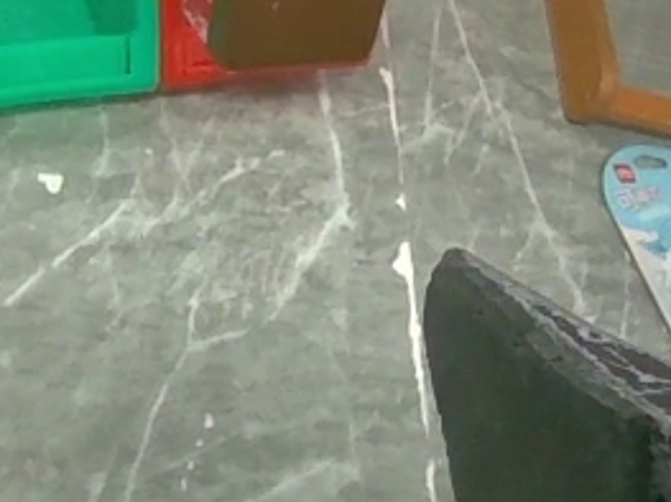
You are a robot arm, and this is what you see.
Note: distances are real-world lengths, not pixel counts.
Euclidean the point at [355, 406]–the point at [366, 329] - 3.9 centimeters
depth reading for the point at [422, 11] - 65.8 centimeters
the point at [355, 406] z distance from camera - 51.0 centimeters
estimated depth of the point at [554, 424] - 10.7 centimeters
the point at [595, 194] vs the point at [49, 200] depth delta - 12.3 centimeters
the point at [366, 329] camera depth - 53.1 centimeters
